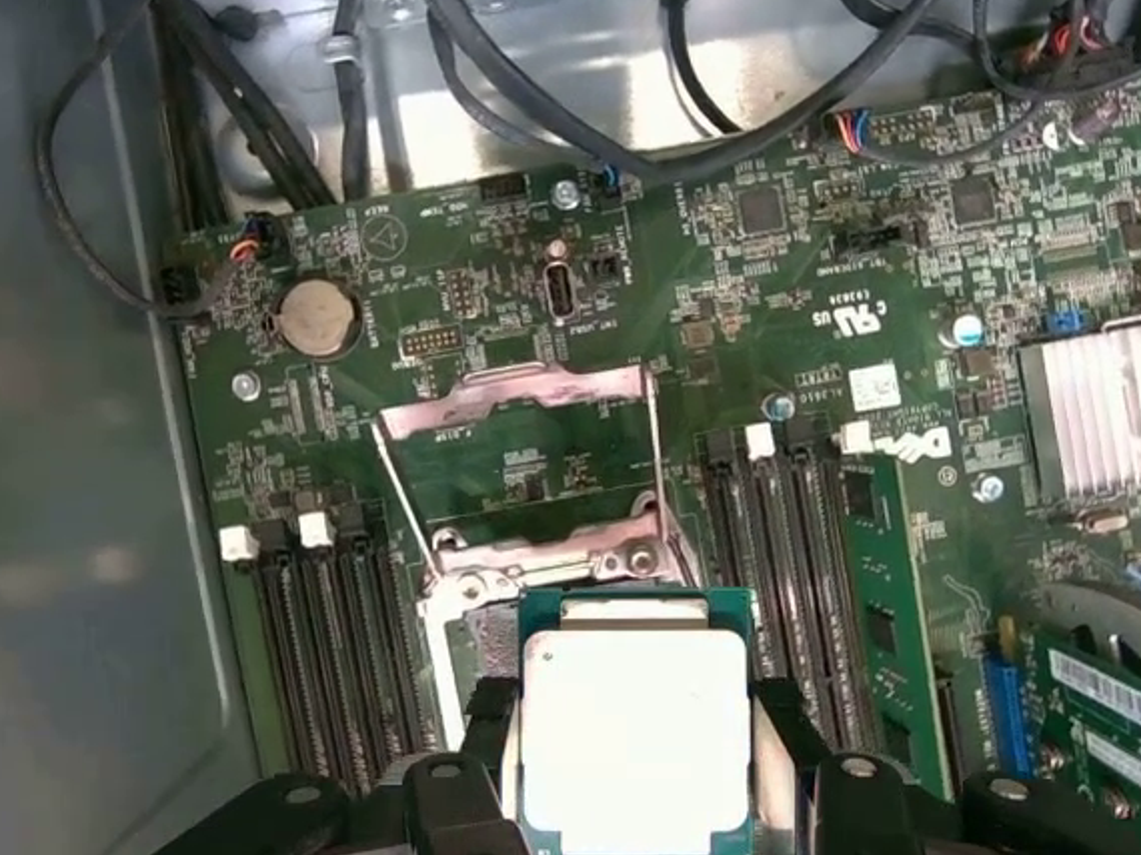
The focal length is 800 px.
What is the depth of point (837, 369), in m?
0.218
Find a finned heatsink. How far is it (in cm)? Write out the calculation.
Pixel: (1121, 399)
Opposite edges: (1109, 331), (1134, 485)
Size in pixels = √((1134 − 1109)² + (485 − 331)²) = 156 px
Physical size ≈ 4.1 cm
Depth = focal length × physical size ÷ size in pixels = 800 × 4.1 ÷ 156 = 21.0 cm
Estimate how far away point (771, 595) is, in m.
0.215
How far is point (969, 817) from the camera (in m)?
0.107
